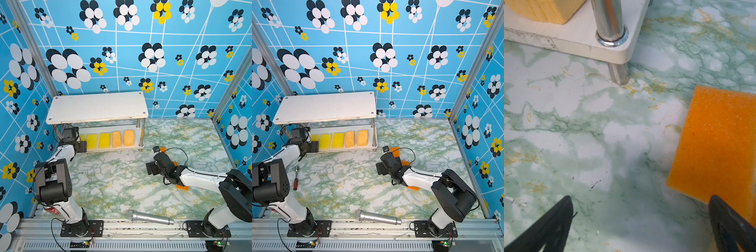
The orange sponge at (717, 148) lies roughly 92 mm from the fingertips.
